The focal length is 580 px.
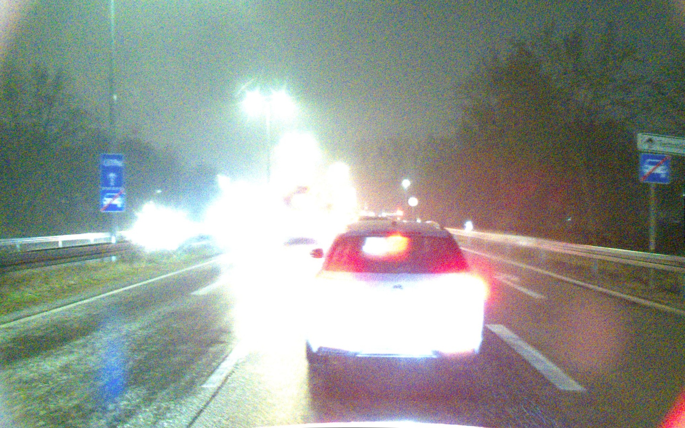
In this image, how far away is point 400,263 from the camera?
5056mm

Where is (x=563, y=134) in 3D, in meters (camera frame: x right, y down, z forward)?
(9.60, -3.24, 25.67)

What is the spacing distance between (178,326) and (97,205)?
8.75 metres

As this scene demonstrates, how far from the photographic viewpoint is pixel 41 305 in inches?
382

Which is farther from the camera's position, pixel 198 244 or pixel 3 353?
pixel 198 244

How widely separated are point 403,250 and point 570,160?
23.3 metres

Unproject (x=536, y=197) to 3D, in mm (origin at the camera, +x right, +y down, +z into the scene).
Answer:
(11905, -808, 36391)

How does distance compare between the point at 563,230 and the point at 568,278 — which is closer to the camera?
the point at 568,278

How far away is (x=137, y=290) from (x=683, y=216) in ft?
149

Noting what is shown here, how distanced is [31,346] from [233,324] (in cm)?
255

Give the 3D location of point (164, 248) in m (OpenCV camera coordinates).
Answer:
(-6.11, 1.21, 19.19)

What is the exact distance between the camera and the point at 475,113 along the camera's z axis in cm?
4710

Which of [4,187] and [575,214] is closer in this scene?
[575,214]

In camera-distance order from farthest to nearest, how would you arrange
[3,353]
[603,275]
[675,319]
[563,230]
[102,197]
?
1. [563,230]
2. [102,197]
3. [603,275]
4. [675,319]
5. [3,353]

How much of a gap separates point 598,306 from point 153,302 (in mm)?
7753

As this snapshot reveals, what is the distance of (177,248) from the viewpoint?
68.1ft

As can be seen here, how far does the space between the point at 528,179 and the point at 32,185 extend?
1199 inches

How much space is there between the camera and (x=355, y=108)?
17.2ft

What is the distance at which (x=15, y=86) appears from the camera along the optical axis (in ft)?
193

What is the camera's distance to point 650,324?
27.3 feet

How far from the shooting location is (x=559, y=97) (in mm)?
25507

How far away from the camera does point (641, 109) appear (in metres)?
24.5

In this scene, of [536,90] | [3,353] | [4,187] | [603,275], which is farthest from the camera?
[4,187]
